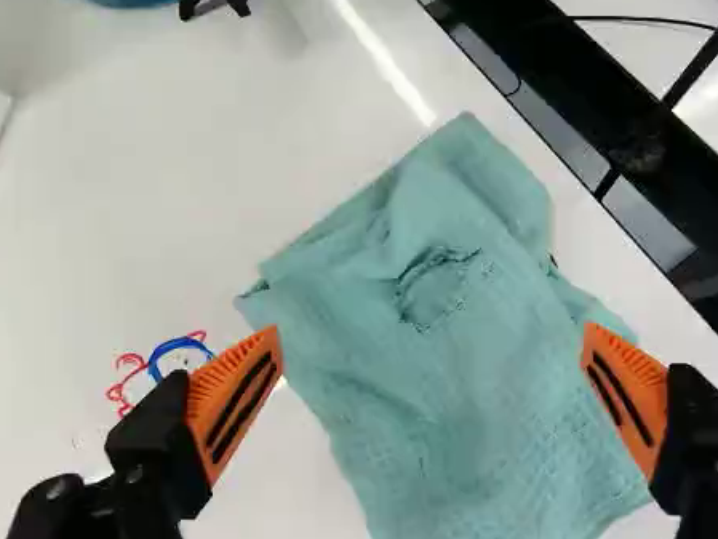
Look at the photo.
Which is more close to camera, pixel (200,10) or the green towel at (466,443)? Looks like the green towel at (466,443).
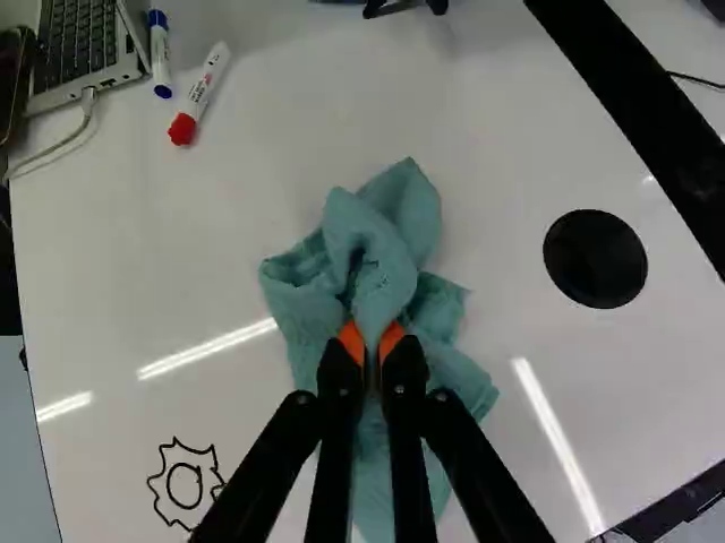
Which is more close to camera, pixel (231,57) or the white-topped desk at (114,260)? Looks like the white-topped desk at (114,260).
